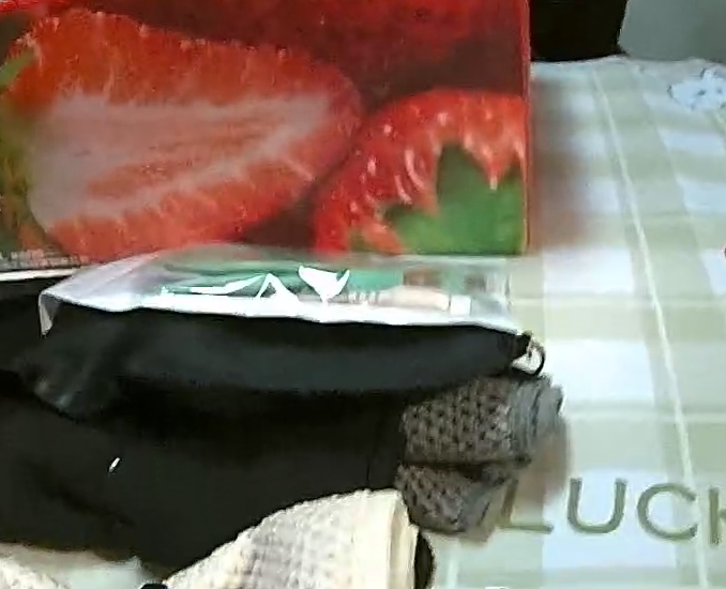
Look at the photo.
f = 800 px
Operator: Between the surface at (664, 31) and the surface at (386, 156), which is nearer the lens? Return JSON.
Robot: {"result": "surface at (386, 156)"}
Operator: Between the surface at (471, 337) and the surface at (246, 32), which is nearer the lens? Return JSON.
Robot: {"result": "surface at (471, 337)"}
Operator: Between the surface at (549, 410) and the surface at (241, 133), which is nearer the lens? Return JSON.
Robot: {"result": "surface at (549, 410)"}
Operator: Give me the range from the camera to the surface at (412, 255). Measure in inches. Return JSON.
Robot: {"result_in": 12.7}
